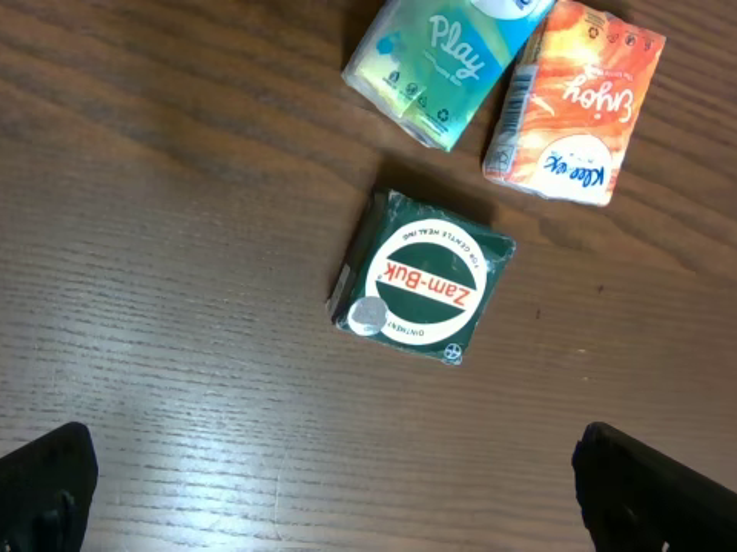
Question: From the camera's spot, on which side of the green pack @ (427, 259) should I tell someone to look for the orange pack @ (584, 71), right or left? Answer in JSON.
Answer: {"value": "right"}

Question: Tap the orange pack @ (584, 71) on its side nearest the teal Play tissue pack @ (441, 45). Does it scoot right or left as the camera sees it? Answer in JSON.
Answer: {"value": "right"}

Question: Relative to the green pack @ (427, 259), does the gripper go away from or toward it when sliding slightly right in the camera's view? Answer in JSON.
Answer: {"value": "toward"}

